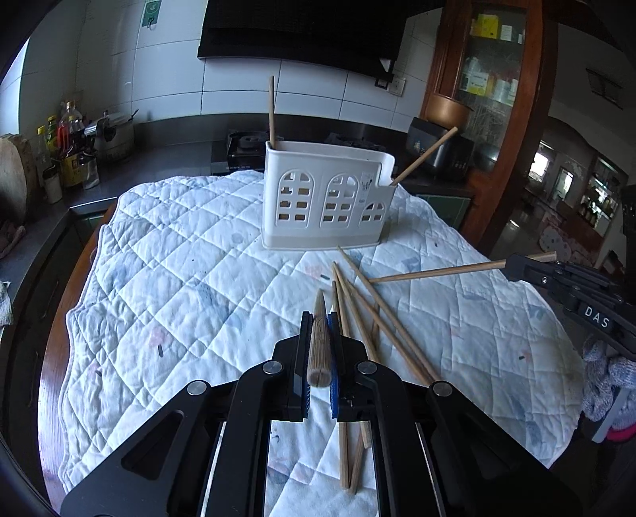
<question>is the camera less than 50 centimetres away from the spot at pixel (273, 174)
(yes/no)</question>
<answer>Yes.</answer>
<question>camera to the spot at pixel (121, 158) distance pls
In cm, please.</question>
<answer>63.3 centimetres.</answer>
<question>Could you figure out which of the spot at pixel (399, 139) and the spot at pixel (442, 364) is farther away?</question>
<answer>The spot at pixel (399, 139).</answer>
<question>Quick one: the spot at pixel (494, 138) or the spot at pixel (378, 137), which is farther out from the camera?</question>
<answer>The spot at pixel (378, 137).</answer>
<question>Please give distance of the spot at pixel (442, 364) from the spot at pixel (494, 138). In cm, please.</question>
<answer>119.6 centimetres.</answer>
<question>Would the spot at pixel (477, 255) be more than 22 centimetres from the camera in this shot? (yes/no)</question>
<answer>Yes.</answer>
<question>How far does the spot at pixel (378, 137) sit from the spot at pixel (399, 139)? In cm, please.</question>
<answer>15.0 centimetres.</answer>
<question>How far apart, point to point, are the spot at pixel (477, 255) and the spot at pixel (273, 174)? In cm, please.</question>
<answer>43.1 centimetres.</answer>
